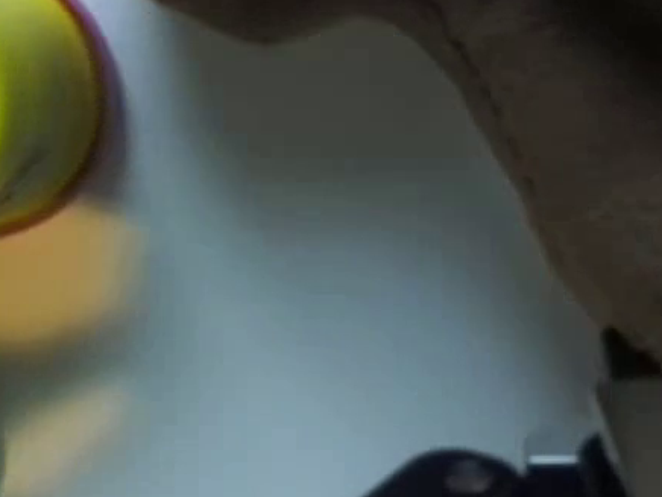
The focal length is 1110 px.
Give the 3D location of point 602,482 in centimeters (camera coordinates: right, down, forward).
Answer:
(3.0, 2.6, 12.0)

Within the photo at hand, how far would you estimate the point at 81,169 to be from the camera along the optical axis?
203 millimetres

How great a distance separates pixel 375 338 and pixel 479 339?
0.066 feet

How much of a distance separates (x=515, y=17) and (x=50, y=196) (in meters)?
0.09

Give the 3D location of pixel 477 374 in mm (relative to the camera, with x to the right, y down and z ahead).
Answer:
(29, 25, 217)

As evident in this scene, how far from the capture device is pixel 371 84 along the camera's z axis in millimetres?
208

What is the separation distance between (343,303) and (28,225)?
0.06 m

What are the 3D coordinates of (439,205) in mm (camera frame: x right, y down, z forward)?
(21, -8, 212)

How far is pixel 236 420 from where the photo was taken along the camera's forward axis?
0.22m

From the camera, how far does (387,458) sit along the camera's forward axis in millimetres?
219

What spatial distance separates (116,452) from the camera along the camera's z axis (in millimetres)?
217

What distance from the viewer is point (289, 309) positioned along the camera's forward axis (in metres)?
0.21

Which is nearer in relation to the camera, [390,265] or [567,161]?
[567,161]

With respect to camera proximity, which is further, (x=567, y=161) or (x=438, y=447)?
(x=438, y=447)

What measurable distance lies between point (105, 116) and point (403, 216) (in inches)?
2.20

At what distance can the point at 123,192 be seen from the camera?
210mm

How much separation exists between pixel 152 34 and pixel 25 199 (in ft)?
0.14

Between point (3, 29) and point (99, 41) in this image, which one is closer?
point (3, 29)

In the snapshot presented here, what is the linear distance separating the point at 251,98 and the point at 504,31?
0.223 feet

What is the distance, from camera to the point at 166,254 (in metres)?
0.21

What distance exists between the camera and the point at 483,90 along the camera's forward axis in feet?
0.52
